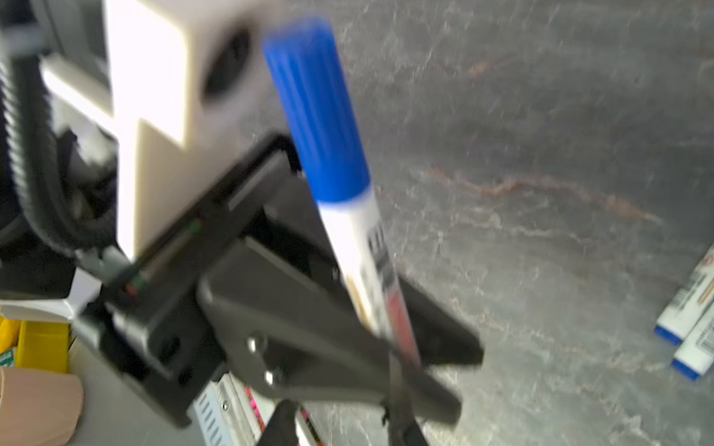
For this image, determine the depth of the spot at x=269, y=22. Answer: 8.3 cm
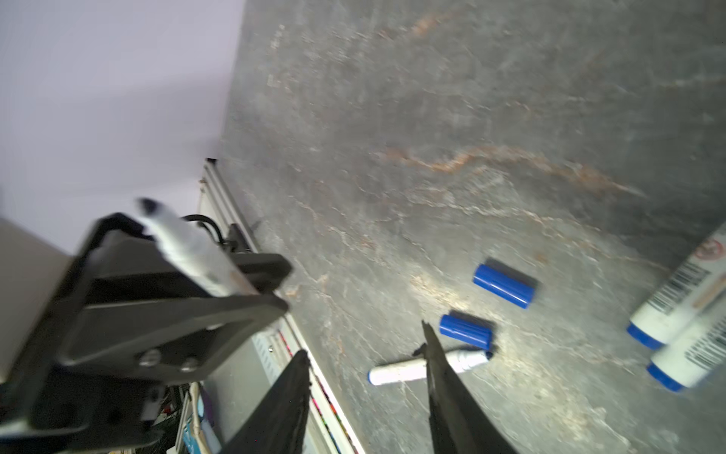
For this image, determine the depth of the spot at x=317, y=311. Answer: 31.7 cm
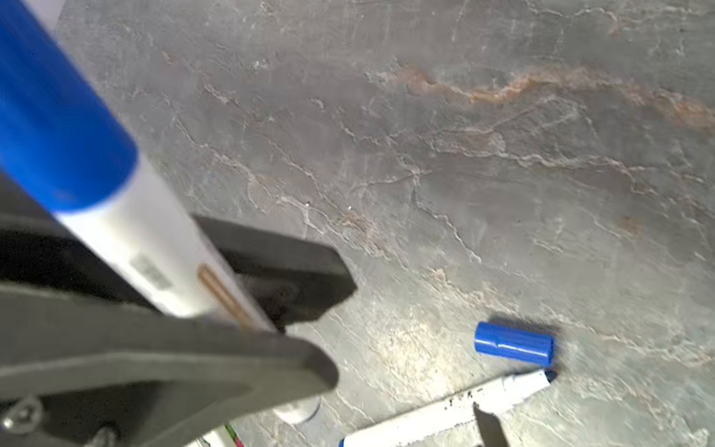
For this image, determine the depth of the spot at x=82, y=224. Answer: 6.7 cm
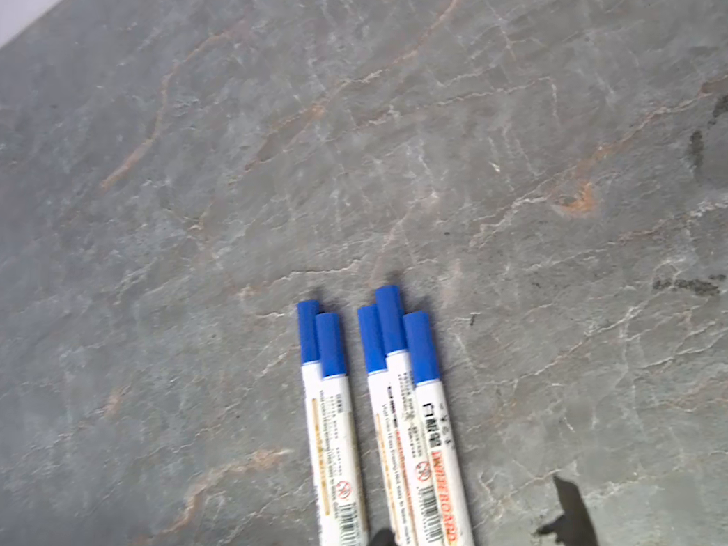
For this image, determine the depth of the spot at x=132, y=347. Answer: 41.4 cm
